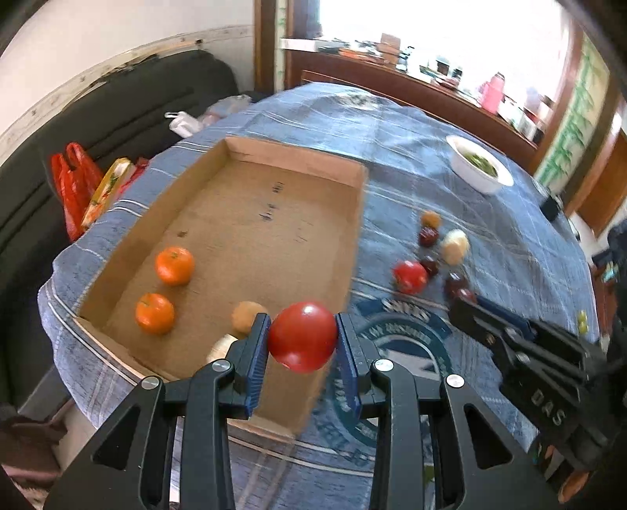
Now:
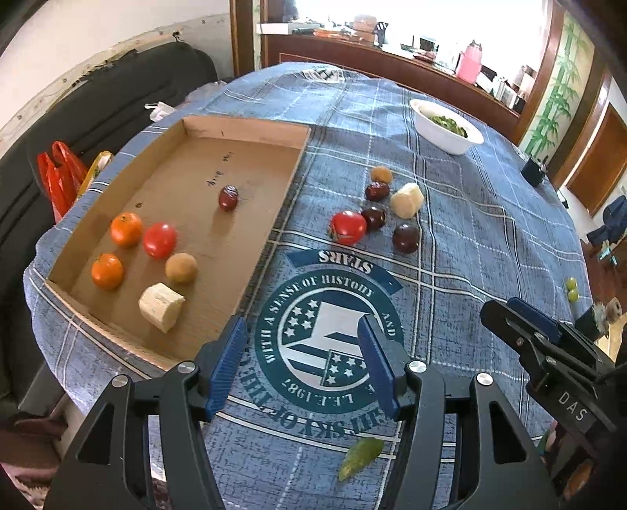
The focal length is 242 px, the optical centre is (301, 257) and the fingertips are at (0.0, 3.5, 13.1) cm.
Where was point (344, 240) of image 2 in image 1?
[407, 290]
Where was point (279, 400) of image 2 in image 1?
[354, 443]
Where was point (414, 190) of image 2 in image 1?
[462, 239]
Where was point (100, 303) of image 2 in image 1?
[148, 349]
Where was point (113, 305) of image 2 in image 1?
[165, 353]
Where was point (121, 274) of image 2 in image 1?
[172, 318]
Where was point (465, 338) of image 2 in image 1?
[499, 376]
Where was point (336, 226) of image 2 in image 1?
[400, 276]
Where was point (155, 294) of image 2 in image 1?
[224, 348]
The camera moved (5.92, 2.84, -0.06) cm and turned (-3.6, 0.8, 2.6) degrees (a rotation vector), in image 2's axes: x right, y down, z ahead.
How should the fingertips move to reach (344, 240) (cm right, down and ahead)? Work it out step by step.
Match in image 1: (407, 290)
Lens distortion: too large to triangulate
Depth ≈ 21.3 cm
Right of the camera = (x − centre x) × depth ÷ focal length = (344 − 301) × 21.3 ÷ 242 = 3.8 cm
Down from the camera = (y − centre y) × depth ÷ focal length = (240 − 257) × 21.3 ÷ 242 = -1.5 cm
From the fingertips = (right, down, depth) − fingertips = (3.8, -1.5, 21.3) − (0.0, 3.5, 13.1) = (3.8, -5.0, 8.2) cm
Is that point where the fingertips would close? no
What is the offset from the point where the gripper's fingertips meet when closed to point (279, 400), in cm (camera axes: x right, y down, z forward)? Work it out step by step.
Match in image 1: (354, 443)
Lens distortion: too large to triangulate
Depth ≈ 15.0 cm
Right of the camera ≈ -1.5 cm
Down from the camera ≈ 10.2 cm
From the fingertips = (right, down, depth) − fingertips = (-1.5, 10.2, 15.0) − (0.0, 3.5, 13.1) = (-1.5, 6.7, 1.9) cm
Is that point where the fingertips would close? no
